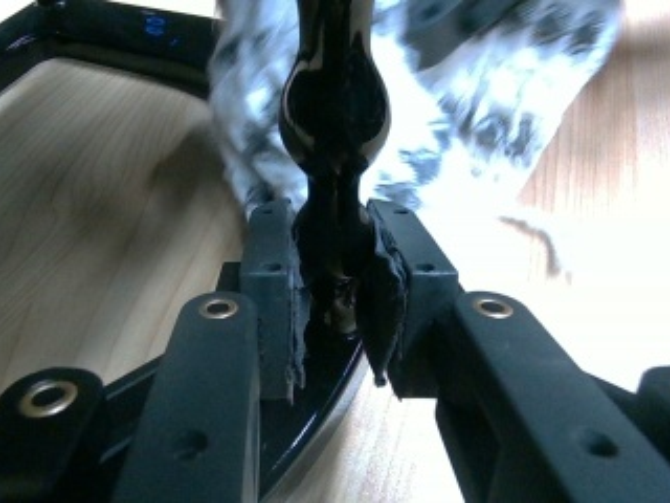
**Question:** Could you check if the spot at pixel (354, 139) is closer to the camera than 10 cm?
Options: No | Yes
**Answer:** Yes

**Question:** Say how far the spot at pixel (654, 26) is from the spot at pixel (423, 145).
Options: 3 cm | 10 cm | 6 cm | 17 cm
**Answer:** 17 cm

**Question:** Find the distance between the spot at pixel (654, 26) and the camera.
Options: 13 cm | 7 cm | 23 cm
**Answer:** 23 cm

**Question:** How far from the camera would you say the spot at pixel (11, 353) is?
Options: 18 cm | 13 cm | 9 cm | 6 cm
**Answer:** 13 cm

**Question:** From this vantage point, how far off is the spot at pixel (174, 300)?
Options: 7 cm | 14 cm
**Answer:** 14 cm

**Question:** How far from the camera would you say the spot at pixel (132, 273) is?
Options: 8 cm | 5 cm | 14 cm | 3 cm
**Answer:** 14 cm

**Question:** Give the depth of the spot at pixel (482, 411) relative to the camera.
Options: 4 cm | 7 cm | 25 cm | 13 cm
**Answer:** 7 cm

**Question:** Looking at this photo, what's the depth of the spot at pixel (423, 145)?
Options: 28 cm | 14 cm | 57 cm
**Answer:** 14 cm

